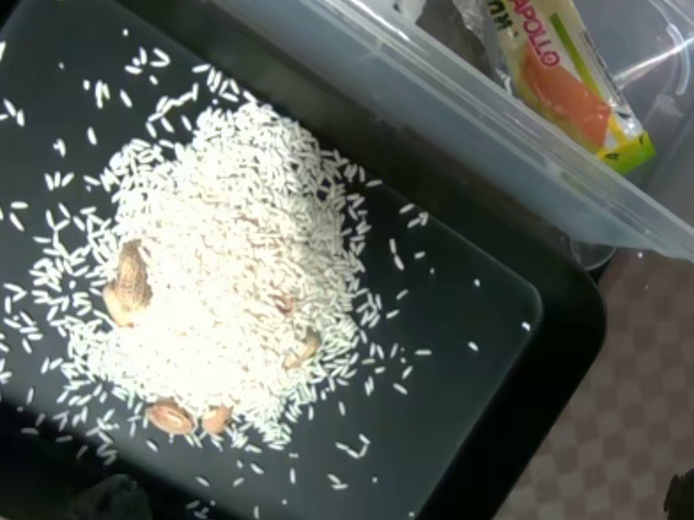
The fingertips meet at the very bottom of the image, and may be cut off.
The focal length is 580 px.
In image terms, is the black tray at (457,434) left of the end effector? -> no
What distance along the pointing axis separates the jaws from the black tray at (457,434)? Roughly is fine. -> Approximately 14 centimetres.
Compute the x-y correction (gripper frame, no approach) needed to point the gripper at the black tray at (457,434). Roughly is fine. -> Right 3 centimetres and down 10 centimetres.
